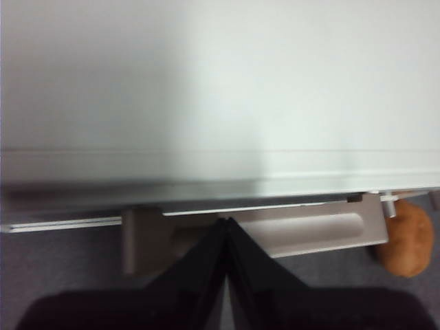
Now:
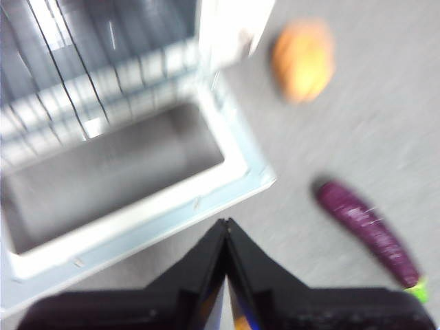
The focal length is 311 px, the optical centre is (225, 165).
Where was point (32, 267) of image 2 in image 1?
out of view
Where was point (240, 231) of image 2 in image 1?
on the gripper
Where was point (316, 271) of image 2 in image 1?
out of view
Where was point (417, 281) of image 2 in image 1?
out of view
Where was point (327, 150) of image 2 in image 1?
hidden
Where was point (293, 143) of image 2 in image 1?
hidden
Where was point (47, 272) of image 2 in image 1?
out of view
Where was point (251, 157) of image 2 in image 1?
hidden
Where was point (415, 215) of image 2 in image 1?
out of view
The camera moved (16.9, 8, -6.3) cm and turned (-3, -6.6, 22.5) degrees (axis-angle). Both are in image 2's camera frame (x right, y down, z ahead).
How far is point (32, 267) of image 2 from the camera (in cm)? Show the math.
Match in image 1: out of view, so can't triangulate
Depth by eye ≈ 29.5 cm
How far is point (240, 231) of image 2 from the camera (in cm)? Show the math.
Match in image 1: it moves with the camera, so can't triangulate
Depth by eye ≈ 11.3 cm
